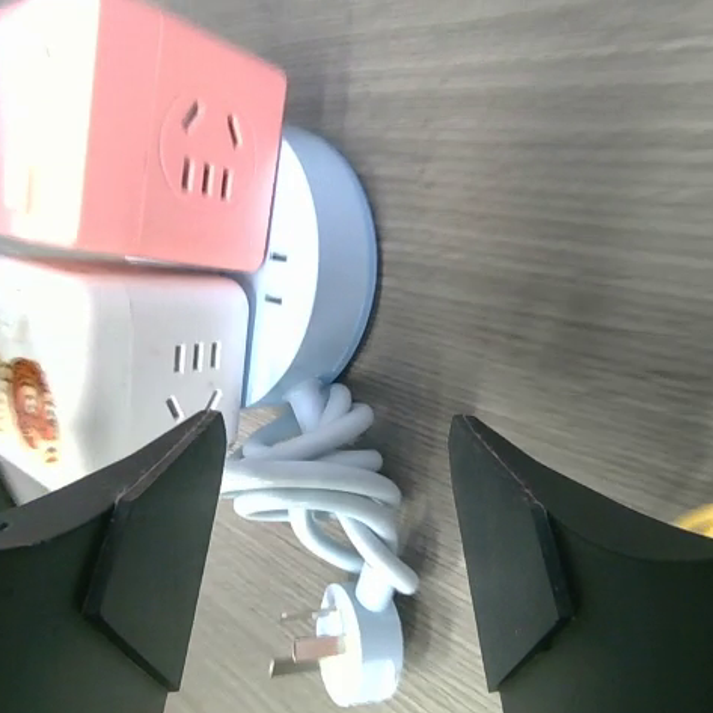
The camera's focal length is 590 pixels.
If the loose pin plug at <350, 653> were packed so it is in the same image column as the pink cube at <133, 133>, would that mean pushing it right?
No

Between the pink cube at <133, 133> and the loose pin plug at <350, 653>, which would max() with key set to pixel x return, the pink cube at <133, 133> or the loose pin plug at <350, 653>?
The loose pin plug

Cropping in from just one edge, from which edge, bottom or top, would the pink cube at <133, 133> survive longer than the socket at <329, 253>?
Bottom

